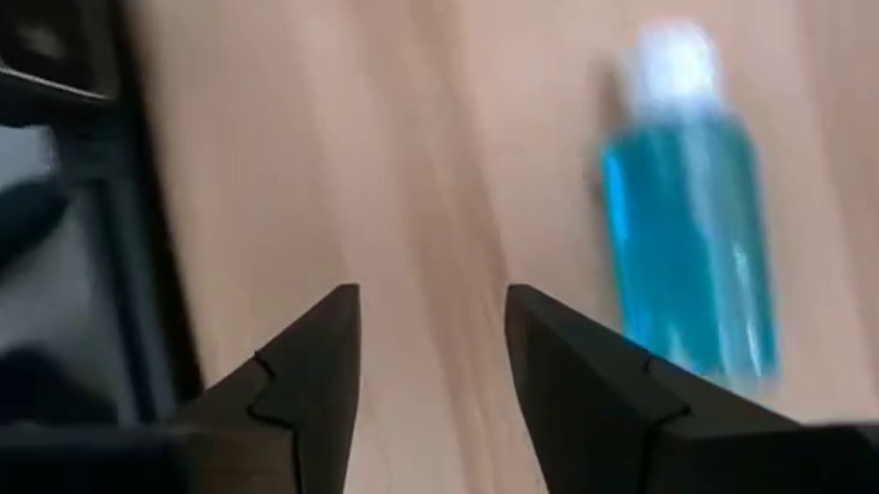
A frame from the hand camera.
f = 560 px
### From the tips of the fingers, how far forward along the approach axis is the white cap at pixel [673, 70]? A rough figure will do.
about 2 inches

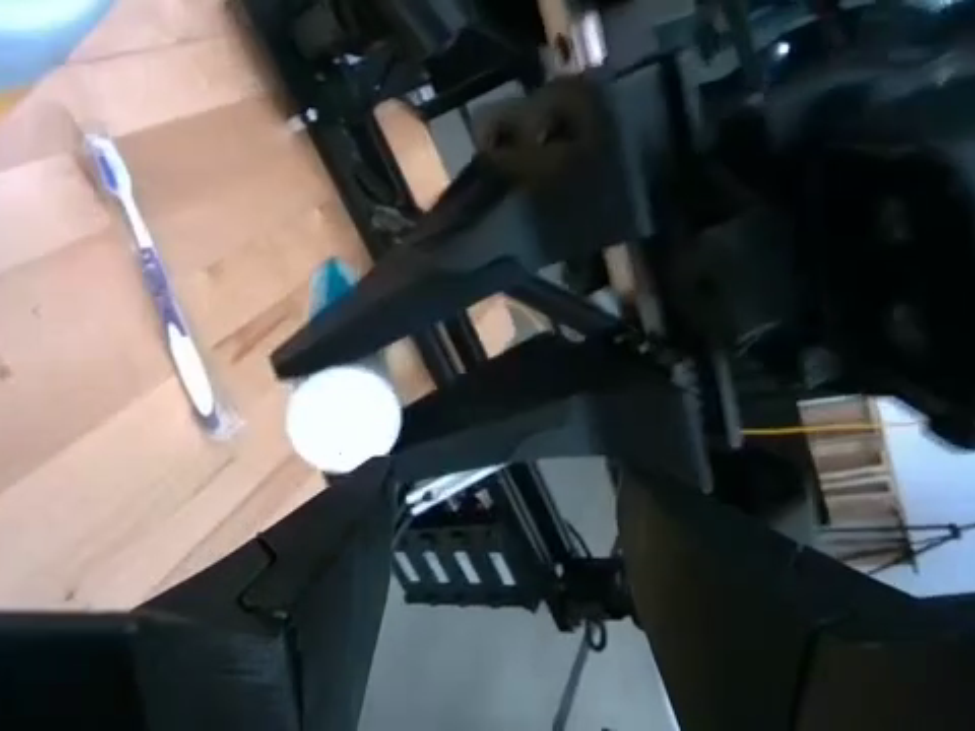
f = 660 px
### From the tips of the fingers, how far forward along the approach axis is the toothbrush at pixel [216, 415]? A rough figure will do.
about 12 inches

